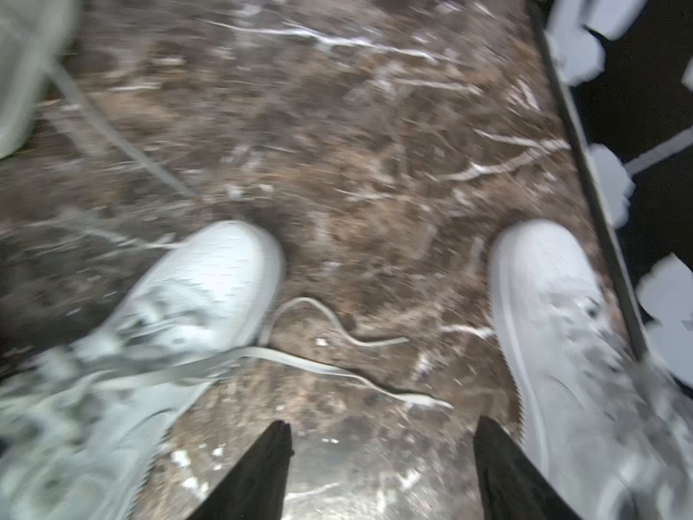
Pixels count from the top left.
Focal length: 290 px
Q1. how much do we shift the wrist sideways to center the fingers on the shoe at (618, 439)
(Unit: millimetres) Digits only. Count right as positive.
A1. +141

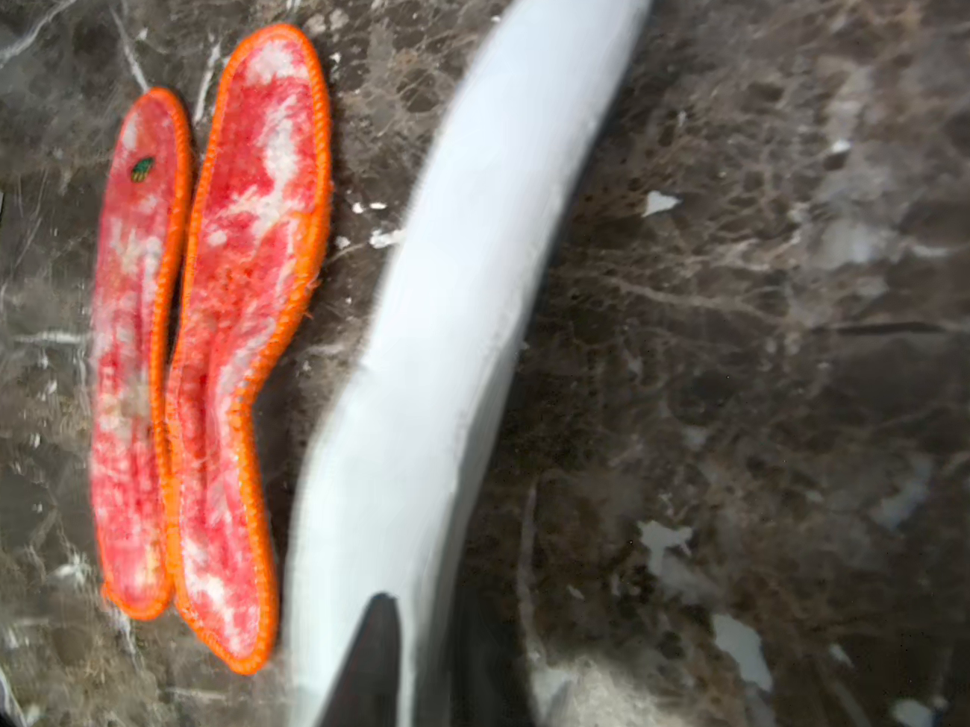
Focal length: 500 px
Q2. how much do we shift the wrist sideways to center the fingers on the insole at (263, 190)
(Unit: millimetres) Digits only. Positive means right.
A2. -67

